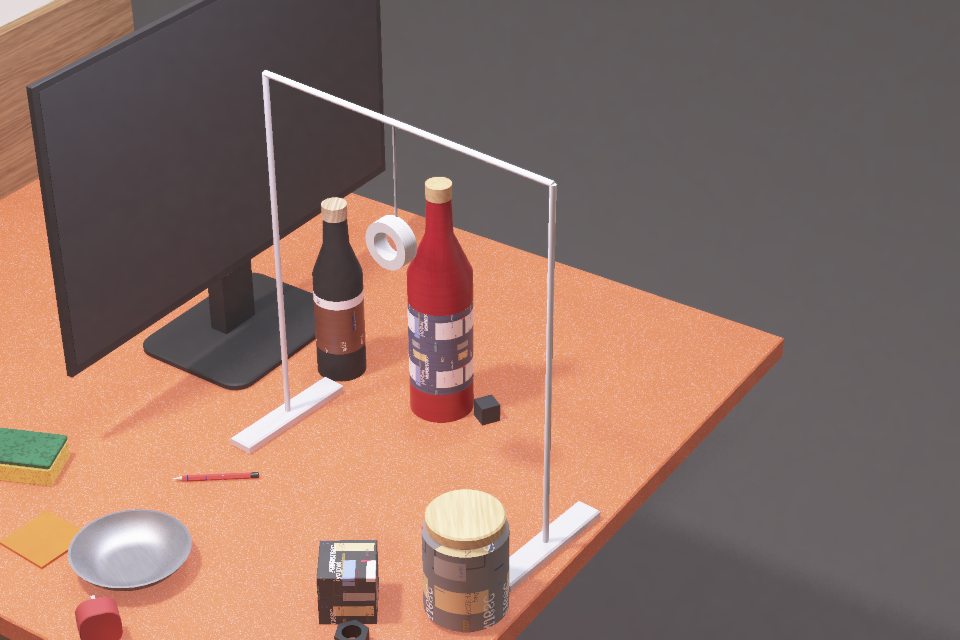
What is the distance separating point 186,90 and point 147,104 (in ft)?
0.209

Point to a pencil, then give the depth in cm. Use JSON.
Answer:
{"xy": [218, 476], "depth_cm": 222.5}

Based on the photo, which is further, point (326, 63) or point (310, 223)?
point (310, 223)

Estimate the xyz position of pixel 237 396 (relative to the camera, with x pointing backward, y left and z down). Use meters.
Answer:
(-2.365, 0.291, 0.092)

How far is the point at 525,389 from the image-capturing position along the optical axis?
2376 millimetres

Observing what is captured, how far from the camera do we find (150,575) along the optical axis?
2085 millimetres

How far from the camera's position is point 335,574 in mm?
1997

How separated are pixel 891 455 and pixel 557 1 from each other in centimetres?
204.0

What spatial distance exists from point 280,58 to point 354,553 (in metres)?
0.655

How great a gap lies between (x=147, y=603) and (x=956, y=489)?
181.8 cm

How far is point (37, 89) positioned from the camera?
2.033 meters

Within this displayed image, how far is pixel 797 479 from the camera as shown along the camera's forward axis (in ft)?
11.364

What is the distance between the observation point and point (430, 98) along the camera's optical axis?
470.2 centimetres

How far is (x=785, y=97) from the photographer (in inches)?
185.15

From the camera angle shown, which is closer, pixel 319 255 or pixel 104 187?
pixel 104 187

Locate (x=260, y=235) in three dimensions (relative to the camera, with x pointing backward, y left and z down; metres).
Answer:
(-2.437, 0.271, -0.104)

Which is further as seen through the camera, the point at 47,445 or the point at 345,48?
the point at 345,48

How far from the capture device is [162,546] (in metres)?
2.122

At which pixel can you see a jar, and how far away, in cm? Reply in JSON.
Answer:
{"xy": [465, 560], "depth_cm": 195.6}
